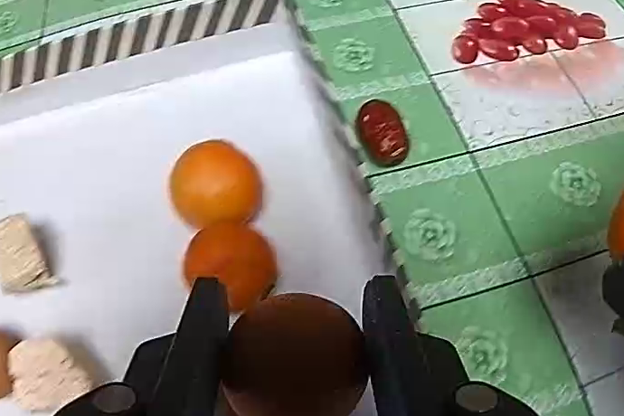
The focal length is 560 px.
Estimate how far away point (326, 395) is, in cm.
9.9
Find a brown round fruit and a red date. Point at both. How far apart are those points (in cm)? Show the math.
Brown round fruit: pixel (292, 370), depth ~ 9.9 cm
Red date: pixel (377, 121), depth ~ 22.2 cm
Gap across the image ~ 6.2 cm
Depth gap = 22.2 - 9.9 = 12.3 cm
Distance = sqrt(gap across the image**2 + depth gap**2) = sqrt(6.2**2 + 12.3**2) = 13.8 cm
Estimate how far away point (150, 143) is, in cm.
23.8
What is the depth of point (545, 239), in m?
0.197
